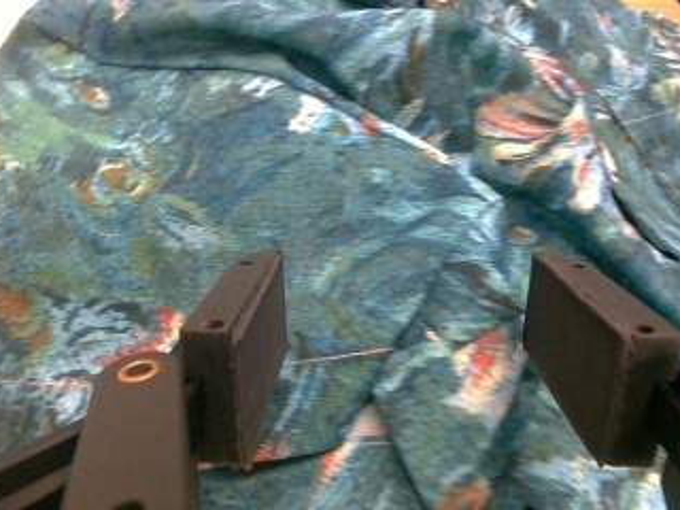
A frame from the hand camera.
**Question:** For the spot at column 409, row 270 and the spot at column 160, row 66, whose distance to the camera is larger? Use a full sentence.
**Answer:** When the spot at column 409, row 270 and the spot at column 160, row 66 are compared by camera distance, the farther is the spot at column 160, row 66.

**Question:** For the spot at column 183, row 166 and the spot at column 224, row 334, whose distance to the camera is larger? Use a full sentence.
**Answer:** When the spot at column 183, row 166 and the spot at column 224, row 334 are compared by camera distance, the farther is the spot at column 183, row 166.

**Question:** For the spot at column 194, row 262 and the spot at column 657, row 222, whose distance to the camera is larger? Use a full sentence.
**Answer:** When the spot at column 194, row 262 and the spot at column 657, row 222 are compared by camera distance, the farther is the spot at column 657, row 222.

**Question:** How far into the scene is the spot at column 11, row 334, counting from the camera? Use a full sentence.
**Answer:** The z-distance from the camera to the spot at column 11, row 334 is 10.0 centimetres.

